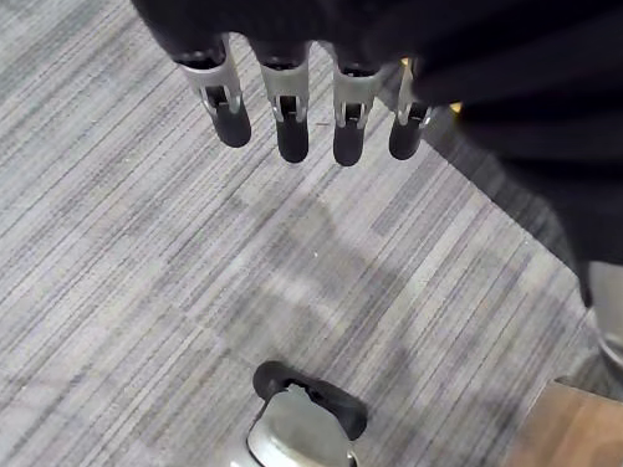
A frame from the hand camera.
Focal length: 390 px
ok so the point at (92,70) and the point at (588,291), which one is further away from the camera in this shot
the point at (92,70)

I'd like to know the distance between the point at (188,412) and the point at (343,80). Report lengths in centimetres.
roughly 55.1 centimetres

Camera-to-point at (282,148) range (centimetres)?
roughly 19.4 centimetres

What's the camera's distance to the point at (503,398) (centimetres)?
roughly 60.0 centimetres

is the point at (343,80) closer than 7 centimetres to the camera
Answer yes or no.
no

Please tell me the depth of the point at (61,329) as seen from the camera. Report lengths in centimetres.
roughly 55.1 centimetres

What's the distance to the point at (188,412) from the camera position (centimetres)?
roughly 55.4 centimetres

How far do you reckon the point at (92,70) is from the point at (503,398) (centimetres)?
roughly 81.1 centimetres

